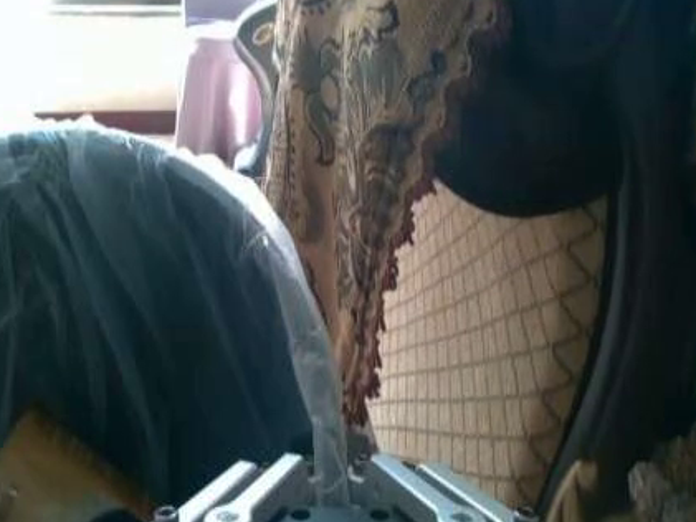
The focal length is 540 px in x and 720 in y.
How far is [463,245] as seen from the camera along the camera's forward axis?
557mm

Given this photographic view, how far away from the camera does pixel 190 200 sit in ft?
0.708

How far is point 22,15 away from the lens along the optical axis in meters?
2.487

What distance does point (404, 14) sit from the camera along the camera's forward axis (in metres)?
0.310

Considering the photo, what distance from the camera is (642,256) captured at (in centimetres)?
39.4

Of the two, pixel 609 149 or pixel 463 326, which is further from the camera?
pixel 463 326

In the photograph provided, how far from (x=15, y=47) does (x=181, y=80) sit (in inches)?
36.11

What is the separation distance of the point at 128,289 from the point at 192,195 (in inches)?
1.64

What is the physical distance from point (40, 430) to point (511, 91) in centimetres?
29.4

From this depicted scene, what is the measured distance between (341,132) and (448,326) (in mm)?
275

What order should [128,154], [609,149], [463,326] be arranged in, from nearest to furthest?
[128,154]
[609,149]
[463,326]

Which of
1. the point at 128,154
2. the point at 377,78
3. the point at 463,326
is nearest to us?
the point at 128,154

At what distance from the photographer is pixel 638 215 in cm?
38.6

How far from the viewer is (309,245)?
0.416 meters

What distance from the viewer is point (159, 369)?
8.88 inches

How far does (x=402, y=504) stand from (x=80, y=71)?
2954 mm

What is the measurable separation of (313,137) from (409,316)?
1.040ft

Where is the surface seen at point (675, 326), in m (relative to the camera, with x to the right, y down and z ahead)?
(0.228, 0.035, 0.398)

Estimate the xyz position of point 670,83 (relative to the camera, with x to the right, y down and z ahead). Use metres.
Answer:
(0.198, -0.082, 0.352)

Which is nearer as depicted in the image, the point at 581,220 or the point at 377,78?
the point at 377,78

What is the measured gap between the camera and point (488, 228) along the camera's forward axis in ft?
1.704

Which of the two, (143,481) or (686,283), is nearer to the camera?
(143,481)

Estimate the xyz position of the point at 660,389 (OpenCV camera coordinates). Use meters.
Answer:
(0.224, 0.070, 0.408)
